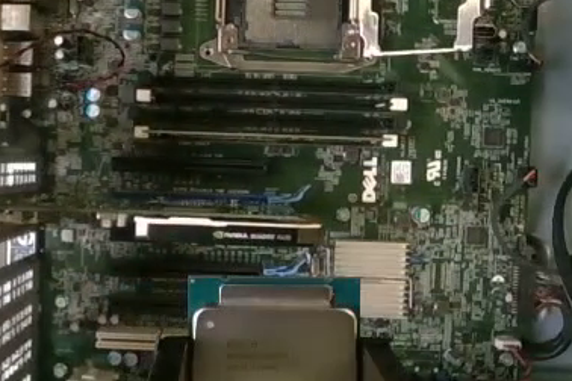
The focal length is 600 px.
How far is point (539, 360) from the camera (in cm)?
35.4
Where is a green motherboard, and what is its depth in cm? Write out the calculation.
Location: (306, 108)
Edge pixels: (35, 118), (528, 122)
Apparent size = sqrt((528 - 35)**2 + (122 - 118)**2) = 493 px
Actual size ~ 29.1 cm
Distance = focal length * actual size / apparent size = 600 * 29.1 / 493 = 35.4 cm
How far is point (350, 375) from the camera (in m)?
0.156
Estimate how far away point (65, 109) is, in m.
0.354
